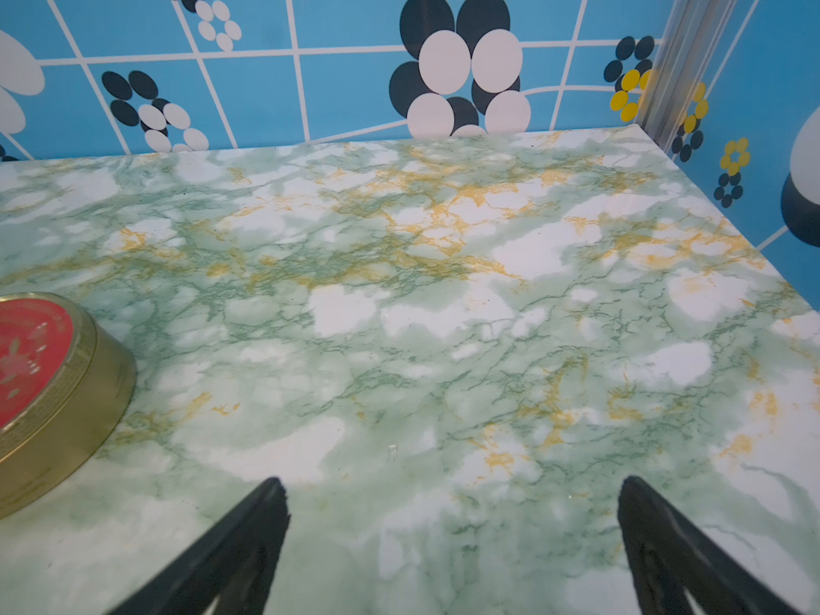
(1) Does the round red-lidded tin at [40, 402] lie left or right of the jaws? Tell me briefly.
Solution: From what I can see, left.
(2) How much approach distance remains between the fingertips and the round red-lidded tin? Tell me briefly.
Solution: Close to 5.0 cm.
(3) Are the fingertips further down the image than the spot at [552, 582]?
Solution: No.
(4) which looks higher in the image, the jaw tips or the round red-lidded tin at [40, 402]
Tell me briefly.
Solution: The round red-lidded tin at [40, 402] is higher in the image.
